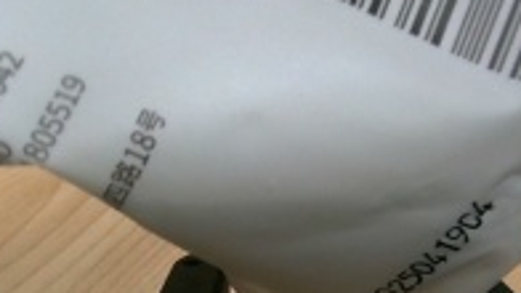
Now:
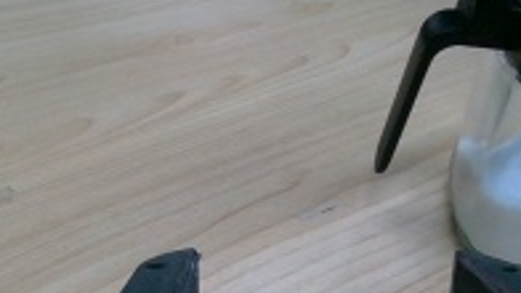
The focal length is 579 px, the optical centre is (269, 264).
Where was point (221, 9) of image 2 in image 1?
out of view
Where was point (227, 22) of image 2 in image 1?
out of view
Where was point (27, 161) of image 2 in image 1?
out of view
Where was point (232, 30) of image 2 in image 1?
out of view
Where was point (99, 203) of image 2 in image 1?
out of view
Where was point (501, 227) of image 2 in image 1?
out of view
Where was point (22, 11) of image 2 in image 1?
out of view
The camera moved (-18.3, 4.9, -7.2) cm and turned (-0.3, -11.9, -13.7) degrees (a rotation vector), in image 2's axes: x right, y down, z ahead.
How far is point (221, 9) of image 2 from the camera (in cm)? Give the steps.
Match in image 1: out of view, so can't triangulate
Depth ≈ 38.6 cm
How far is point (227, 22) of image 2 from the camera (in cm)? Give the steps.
Match in image 1: out of view, so can't triangulate
Depth ≈ 36.8 cm
